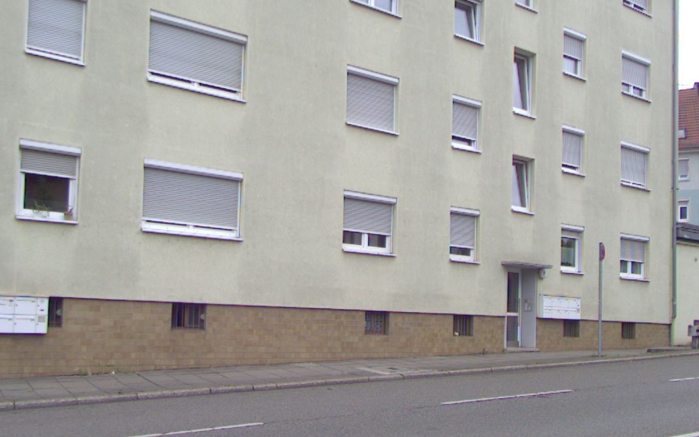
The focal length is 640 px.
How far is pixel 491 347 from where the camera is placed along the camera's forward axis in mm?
18075

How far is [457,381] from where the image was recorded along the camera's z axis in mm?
11674

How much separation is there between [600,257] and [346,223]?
9856 mm

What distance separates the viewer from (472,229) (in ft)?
59.6

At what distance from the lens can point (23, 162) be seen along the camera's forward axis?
11258mm

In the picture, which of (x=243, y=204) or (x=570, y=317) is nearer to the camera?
(x=243, y=204)

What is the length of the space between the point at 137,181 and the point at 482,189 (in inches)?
387

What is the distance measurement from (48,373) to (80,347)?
0.75 meters

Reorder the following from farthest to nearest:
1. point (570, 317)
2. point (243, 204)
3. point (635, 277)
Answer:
1. point (635, 277)
2. point (570, 317)
3. point (243, 204)

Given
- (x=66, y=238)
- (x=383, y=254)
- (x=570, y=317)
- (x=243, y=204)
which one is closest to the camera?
(x=66, y=238)

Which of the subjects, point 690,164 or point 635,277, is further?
point 690,164

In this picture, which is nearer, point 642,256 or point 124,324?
point 124,324

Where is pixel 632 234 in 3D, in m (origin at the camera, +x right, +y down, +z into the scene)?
(9.29, 0.59, 22.69)

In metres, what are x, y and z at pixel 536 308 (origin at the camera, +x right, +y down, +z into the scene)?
(5.37, 2.54, 19.27)

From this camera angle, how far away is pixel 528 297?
19.3m

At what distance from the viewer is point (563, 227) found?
20.6m

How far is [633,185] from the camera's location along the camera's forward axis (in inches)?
895

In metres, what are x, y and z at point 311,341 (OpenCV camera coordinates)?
(-0.87, 2.73, 14.63)

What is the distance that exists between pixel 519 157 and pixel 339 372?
10.5 metres

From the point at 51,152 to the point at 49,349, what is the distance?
352 centimetres

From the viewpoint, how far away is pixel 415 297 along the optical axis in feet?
54.4

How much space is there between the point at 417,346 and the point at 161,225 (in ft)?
24.1

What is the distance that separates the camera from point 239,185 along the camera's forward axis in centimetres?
1379
